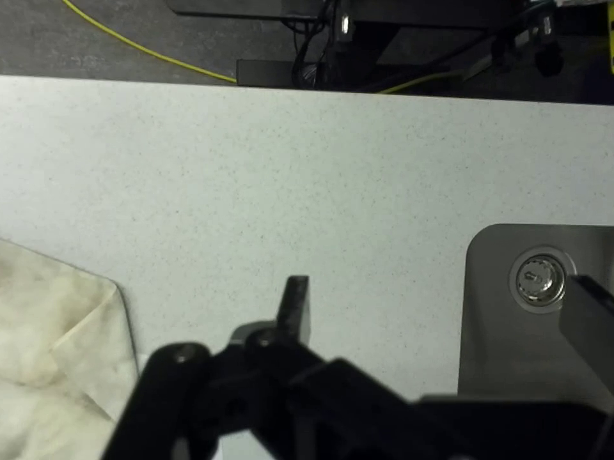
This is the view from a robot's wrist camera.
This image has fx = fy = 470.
Depth of the stained cream cloth at (28, 358) from the viewer? Answer: 58.8 cm
In three-dimensional space, how far apart are the drain strainer at (541, 280) and the stained cream cloth at (28, 358)? Answer: 65.6 cm
how far apart the counter at (315, 179) and the stainless-steel sink at (507, 345) Answer: 36.8 cm
Can you estimate how far the spot at (146, 248) is from the spot at (228, 182)? Answer: 12.8 cm
What depth would a depth sensor at the camera report for the spot at (146, 248)? Answer: 58.6 cm
Estimate how far the spot at (368, 433) lies from the spot at (263, 160) in the physical scene. Answer: 51.4 cm
Find the depth of the stainless-steel sink at (507, 345). Answer: 65.5 cm
